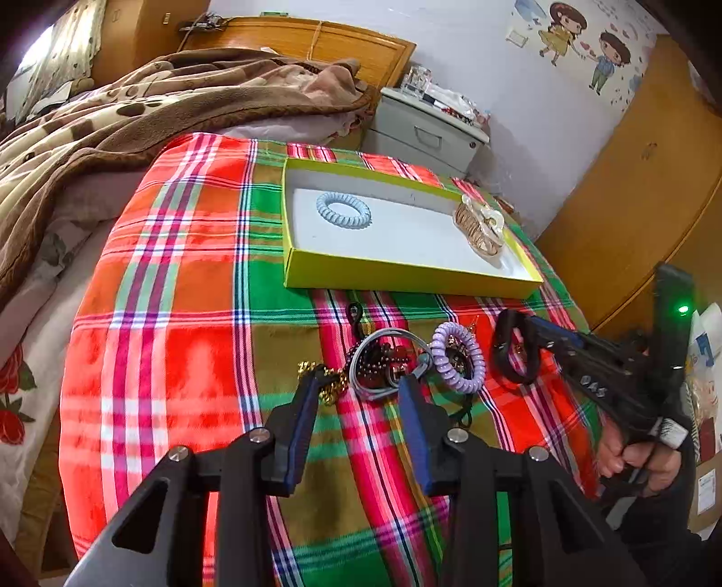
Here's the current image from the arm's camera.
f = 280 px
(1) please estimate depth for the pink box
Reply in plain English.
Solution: I can't find the pink box in this picture.
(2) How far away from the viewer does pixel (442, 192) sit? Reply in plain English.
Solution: Relative to the camera, pixel (442, 192) sits at a depth of 32.1cm.
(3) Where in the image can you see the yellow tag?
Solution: This image doesn't seem to have a yellow tag in it.
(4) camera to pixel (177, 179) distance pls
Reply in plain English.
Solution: Pixel (177, 179) sits 21.6cm from the camera.
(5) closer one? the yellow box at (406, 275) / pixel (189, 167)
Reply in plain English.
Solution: The yellow box at (406, 275) and pixel (189, 167) differ in depth, and the closer of them is the yellow box at (406, 275).
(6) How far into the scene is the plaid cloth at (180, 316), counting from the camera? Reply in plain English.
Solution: Measured from the camera, the plaid cloth at (180, 316) is 14.4cm away.
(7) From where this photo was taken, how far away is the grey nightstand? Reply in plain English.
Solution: In this image, the depth of the grey nightstand is roughly 78.2cm.
